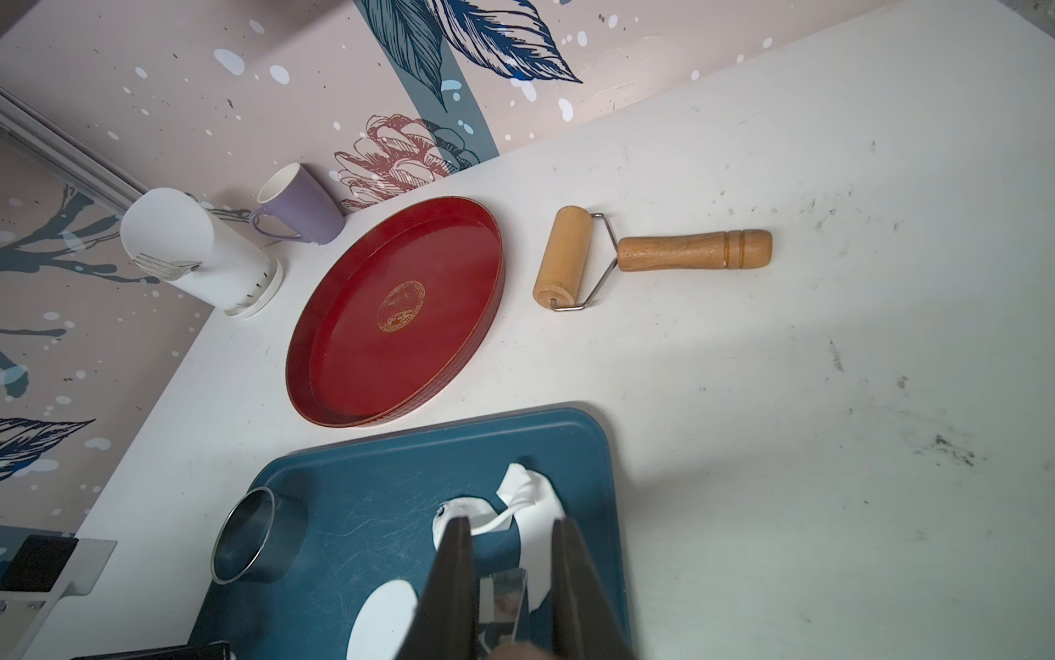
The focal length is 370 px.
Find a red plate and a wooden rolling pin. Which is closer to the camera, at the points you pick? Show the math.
Red plate: at (397, 317), depth ≈ 44.9 cm
Wooden rolling pin: at (738, 248), depth ≈ 28.4 cm
Comparison: 28.4 < 44.9
Answer: wooden rolling pin
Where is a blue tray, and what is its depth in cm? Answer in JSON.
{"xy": [375, 487], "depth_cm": 33.3}
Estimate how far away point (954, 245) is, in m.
0.25
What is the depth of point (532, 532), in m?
0.25
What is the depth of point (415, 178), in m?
0.60
